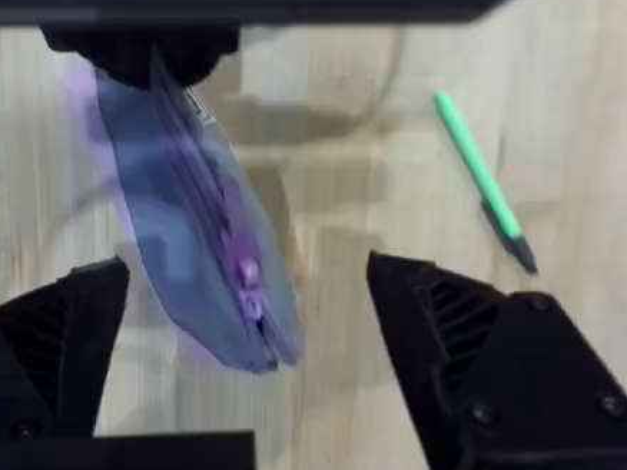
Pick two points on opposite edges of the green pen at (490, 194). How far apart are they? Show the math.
Physical span ≈ 14.5 cm
Opposite edges: (439, 92), (529, 273)
Span in pixels = √((529 − 439)² + (273 − 92)²) = 202 px
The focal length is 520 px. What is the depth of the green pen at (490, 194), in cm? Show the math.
Distance from the camera = focal length × physical span / span in pixels = 520 × 14.5 / 202 = 37.3 cm
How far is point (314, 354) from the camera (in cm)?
38.8
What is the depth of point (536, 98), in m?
0.36
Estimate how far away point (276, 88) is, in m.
0.35
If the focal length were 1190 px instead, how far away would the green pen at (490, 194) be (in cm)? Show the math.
Distance from the camera = focal length × physical span / span in pixels = 1190 × 14.5 / 202 = 85.4 cm
